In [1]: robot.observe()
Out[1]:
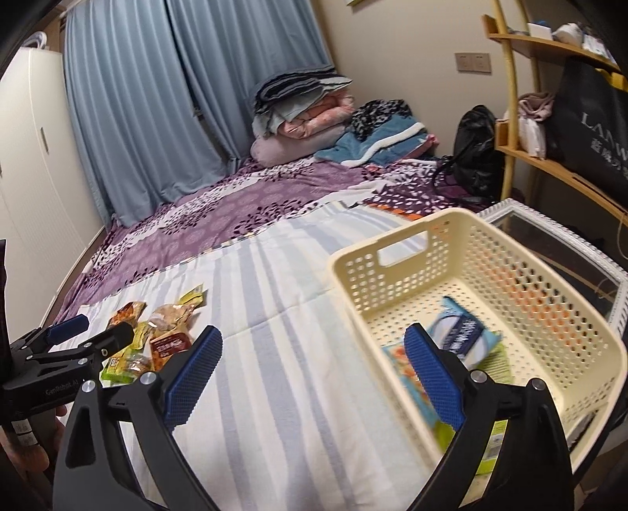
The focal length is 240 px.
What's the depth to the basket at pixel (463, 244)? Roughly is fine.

27 centimetres

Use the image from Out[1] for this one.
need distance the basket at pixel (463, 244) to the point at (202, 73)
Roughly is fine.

158 centimetres

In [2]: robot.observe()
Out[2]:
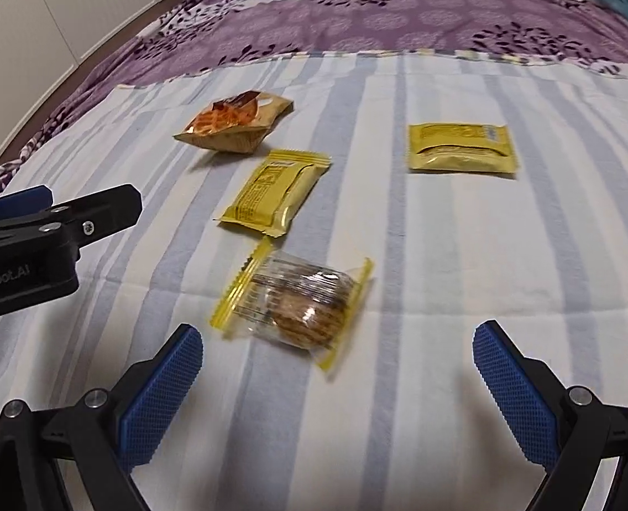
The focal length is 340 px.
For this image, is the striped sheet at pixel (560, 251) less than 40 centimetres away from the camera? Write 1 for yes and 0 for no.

1

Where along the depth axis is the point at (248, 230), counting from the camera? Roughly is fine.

22 centimetres

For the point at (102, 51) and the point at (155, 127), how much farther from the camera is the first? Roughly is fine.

37 centimetres

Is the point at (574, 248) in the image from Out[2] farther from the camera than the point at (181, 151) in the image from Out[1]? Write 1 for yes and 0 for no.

0

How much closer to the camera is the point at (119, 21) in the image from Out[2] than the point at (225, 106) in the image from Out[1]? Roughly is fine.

50 centimetres

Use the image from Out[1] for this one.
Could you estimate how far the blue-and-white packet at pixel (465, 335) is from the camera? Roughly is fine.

16 centimetres

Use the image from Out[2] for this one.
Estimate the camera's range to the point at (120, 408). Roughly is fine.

7 centimetres

